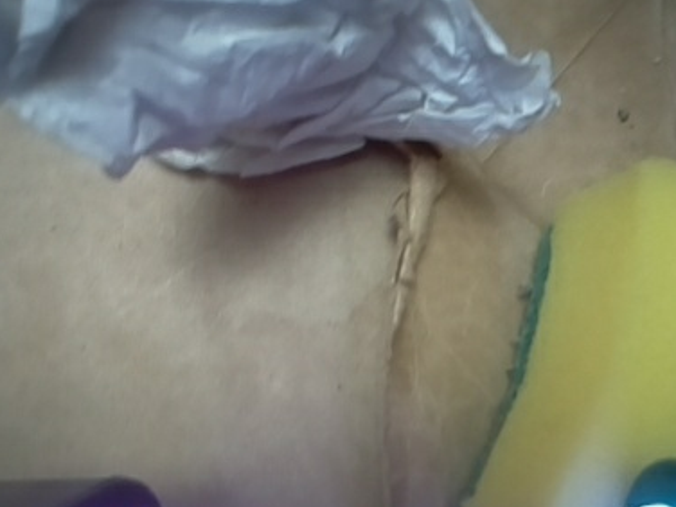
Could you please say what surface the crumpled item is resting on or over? A brown, cardboard-like surface
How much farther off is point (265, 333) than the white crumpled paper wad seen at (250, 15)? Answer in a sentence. The depth of point (265, 333) exceeds that of the white crumpled paper wad seen at (250, 15) by 3.2 cm.
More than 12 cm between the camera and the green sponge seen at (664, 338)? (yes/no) No.
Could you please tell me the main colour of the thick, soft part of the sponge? Yellow
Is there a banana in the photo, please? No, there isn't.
